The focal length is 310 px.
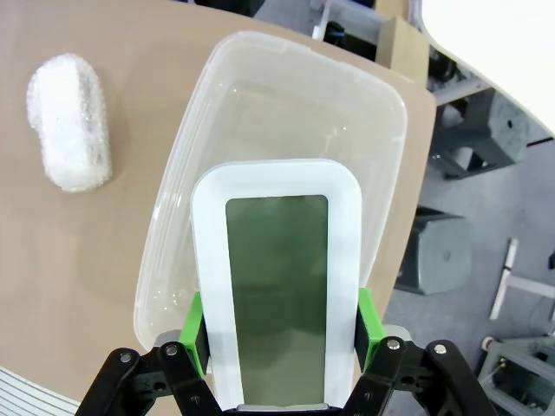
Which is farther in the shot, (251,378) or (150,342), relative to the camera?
(150,342)

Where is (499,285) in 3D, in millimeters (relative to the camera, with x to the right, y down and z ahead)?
(1361, 436, 1575)

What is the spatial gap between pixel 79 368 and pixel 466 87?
0.973m

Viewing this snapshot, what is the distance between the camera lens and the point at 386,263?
1.377 ft

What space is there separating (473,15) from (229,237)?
633 mm

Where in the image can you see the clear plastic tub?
[286, 147]

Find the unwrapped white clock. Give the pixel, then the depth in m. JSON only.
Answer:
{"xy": [276, 276], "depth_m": 0.116}

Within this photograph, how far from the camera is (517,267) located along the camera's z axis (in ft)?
5.345

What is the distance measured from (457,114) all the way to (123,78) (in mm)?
1558

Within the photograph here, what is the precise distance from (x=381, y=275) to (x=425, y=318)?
4.340ft

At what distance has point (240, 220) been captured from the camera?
0.111m

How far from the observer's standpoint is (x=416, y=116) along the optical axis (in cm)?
41.7

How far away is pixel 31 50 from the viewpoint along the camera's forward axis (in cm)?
30.4

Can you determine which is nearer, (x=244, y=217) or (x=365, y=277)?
(x=244, y=217)

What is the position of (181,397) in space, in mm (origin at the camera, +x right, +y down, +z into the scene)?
(-28, 54, 79)

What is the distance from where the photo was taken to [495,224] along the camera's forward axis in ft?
5.107

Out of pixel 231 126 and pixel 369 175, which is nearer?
pixel 369 175

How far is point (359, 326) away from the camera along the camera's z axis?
12.2 cm

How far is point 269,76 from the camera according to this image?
1.132 ft
